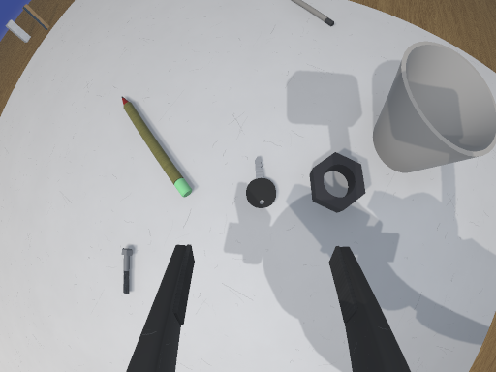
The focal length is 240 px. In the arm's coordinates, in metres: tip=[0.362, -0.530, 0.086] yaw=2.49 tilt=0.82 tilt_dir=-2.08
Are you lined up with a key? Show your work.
Key: at (261, 189)
Going straight down, the gripper lands at: (270, 246)
Offset right in the image ~ -0.008 m
Offset up in the image ~ 0.045 m
Image right, in the arm's axes = (cos(yaw), sin(yaw)) = (cos(2.49), sin(2.49)) = (-0.795, 0.606)
Image up, in the arm's axes = (-sin(yaw), cos(yaw)) = (-0.606, -0.795)
Move = offset right * image right + offset up * image up = -0.008 * (-0.795, 0.606) + 0.045 * (-0.606, -0.795) = (-0.021, -0.041) m
Target = tip + move = (0.362, -0.530) + (-0.021, -0.041) = (0.341, -0.571) m
Distance to move = sqrt((-0.021)**2 + (-0.041)**2) = 0.046 m
Lined up (within 0.02 m)? 0.046 >= 0.02, so no
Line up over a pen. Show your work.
Pen: at (157, 149)
Going straight down, the gripper lands at: (270, 246)
Offset right in the image ~ -0.100 m
Offset up in the image ~ 0.080 m
Image right, in the arm's axes = (cos(yaw), sin(yaw)) = (cos(2.49), sin(2.49)) = (-0.795, 0.606)
Image up, in the arm's axes = (-sin(yaw), cos(yaw)) = (-0.606, -0.795)
Move = offset right * image right + offset up * image up = -0.100 * (-0.795, 0.606) + 0.080 * (-0.606, -0.795) = (0.031, -0.124) m
Target = tip + move = (0.362, -0.530) + (0.031, -0.124) = (0.393, -0.654) m
Distance to move = sqrt(0.031**2 + (-0.124)**2) = 0.128 m
Lined up already (within 0.02 m)? 0.128 >= 0.02, so no
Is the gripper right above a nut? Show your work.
Nut: at (349, 173)
Going straight down, the gripper lands at: (270, 246)
Offset right in the image ~ 0.062 m
Offset up in the image ~ 0.056 m
Image right, in the arm's axes = (cos(yaw), sin(yaw)) = (cos(2.49), sin(2.49)) = (-0.795, 0.606)
Image up, in the arm's axes = (-sin(yaw), cos(yaw)) = (-0.606, -0.795)
Move = offset right * image right + offset up * image up = 0.062 * (-0.795, 0.606) + 0.056 * (-0.606, -0.795) = (-0.083, -0.007) m
Target = tip + move = (0.362, -0.530) + (-0.083, -0.007) = (0.279, -0.537) m
Distance to move = sqrt((-0.083)**2 + (-0.007)**2) = 0.083 m
Lined up (within 0.02 m)? 0.083 >= 0.02, so no
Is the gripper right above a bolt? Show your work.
Bolt: at (126, 268)
Going straight down, the gripper lands at: (270, 246)
Offset right in the image ~ -0.126 m
Offset up in the image ~ -0.028 m
Image right, in the arm's axes = (cos(yaw), sin(yaw)) = (cos(2.49), sin(2.49)) = (-0.795, 0.606)
Image up, in the arm's axes = (-sin(yaw), cos(yaw)) = (-0.606, -0.795)
Move = offset right * image right + offset up * image up = -0.126 * (-0.795, 0.606) + (-0.028) * (-0.606, -0.795) = (0.117, -0.054) m
Target = tip + move = (0.362, -0.530) + (0.117, -0.054) = (0.479, -0.584) m
Distance to move = sqrt(0.117**2 + (-0.054)**2) = 0.129 m
Lined up (within 0.02 m)? 0.129 >= 0.02, so no
